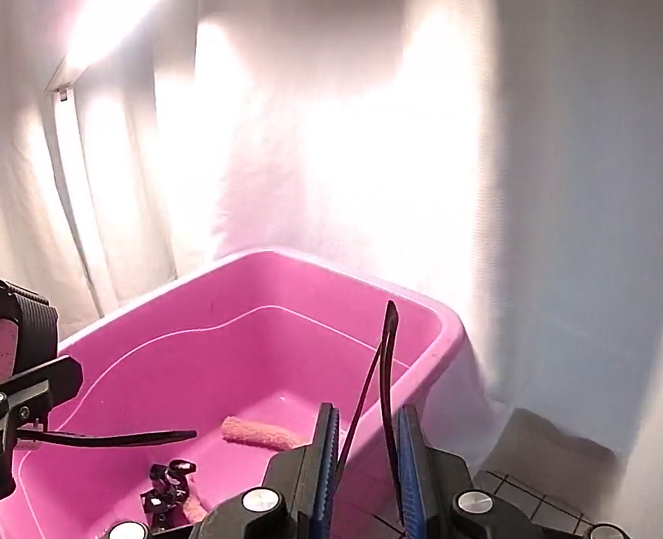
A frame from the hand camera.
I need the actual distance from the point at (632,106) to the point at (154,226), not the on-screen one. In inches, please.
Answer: about 24.0in
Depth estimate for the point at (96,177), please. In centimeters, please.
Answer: about 50.5cm
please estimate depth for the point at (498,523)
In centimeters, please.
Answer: about 6.4cm
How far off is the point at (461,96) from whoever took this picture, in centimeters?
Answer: about 22.4cm
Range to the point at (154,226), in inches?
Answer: about 24.2in
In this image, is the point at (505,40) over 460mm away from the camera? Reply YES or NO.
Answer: NO
